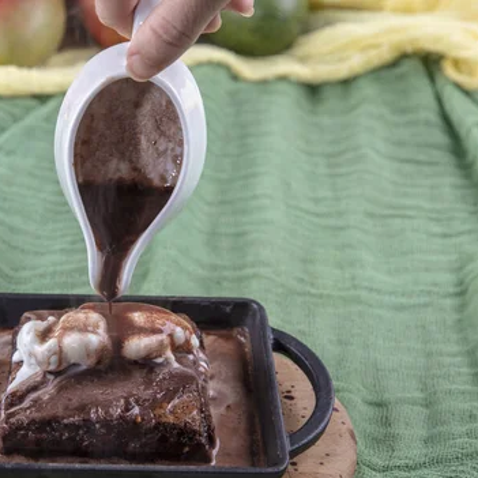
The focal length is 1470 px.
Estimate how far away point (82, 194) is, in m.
0.702
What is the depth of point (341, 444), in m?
0.719
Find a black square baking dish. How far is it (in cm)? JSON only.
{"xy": [98, 473], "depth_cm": 65.5}
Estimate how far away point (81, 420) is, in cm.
67.8
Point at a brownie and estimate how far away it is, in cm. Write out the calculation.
Pixel: (112, 399)
Endpoints: (0, 416), (204, 388)
Apparent span = √((204 − 0)² + (416 − 388)²) = 206 px
Actual span ≈ 9.6 cm
Distance from the camera = focal length × actual span / apparent span = 1470 × 9.6 / 206 = 68.5 cm
